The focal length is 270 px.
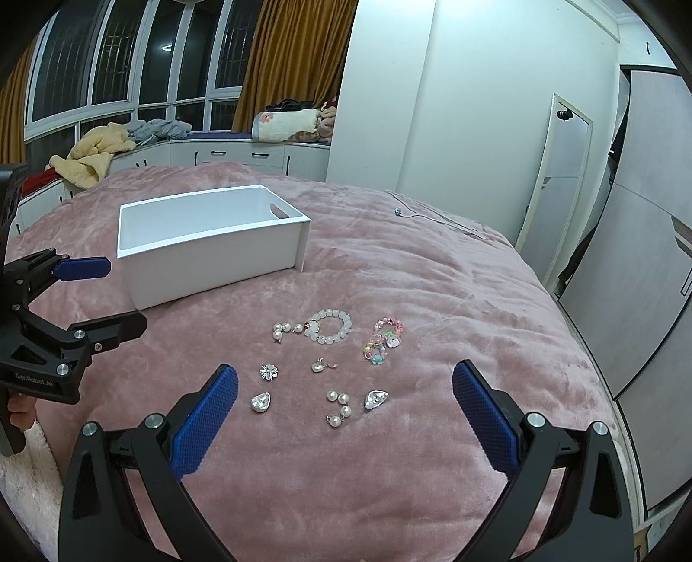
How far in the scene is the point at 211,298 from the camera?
13.65 inches

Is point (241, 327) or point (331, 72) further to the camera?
point (331, 72)

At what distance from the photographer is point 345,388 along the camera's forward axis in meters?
0.280

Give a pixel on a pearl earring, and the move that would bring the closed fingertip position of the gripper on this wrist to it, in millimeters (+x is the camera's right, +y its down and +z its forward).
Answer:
[283,331], offset (-83, 21, 210)

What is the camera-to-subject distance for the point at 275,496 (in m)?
0.176

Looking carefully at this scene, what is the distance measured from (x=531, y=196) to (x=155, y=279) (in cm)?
175.2

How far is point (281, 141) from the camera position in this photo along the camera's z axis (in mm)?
1533

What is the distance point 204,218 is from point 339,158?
40.85 inches

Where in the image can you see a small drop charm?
[319, 367]

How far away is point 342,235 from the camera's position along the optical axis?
573mm

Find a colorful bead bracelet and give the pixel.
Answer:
(383, 341)

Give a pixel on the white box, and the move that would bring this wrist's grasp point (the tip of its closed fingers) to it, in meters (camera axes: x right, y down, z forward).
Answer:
(207, 246), offset (-0.184, -0.091, 0.186)

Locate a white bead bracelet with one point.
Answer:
(330,330)

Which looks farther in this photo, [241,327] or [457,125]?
[457,125]

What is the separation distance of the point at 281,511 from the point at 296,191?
78.1 centimetres

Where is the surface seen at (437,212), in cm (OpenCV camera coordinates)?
(29.9, -24.7, 81.2)

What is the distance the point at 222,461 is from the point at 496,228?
168.4 cm

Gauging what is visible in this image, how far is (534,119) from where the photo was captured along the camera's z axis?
1.003 metres

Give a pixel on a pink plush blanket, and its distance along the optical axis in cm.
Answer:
(432,276), 48.6 cm

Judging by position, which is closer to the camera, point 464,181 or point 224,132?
point 464,181

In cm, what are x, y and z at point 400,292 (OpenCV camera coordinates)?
(9.0, 0.7, 43.2)

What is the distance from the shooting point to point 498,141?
1127 mm

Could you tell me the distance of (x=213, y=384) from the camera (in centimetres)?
8.7
